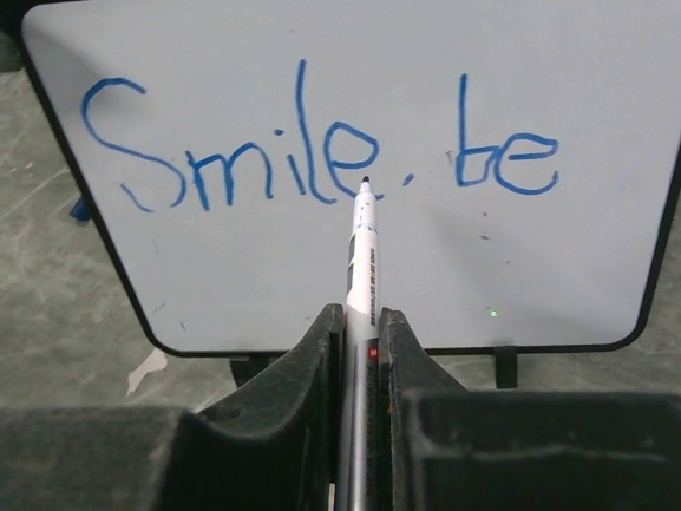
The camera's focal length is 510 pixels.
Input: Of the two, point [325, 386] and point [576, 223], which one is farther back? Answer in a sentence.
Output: Point [576, 223] lies farther out.
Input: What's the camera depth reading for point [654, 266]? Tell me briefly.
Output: 25.3 centimetres or so.
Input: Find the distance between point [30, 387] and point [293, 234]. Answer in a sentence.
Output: They're about 23.4 centimetres apart.
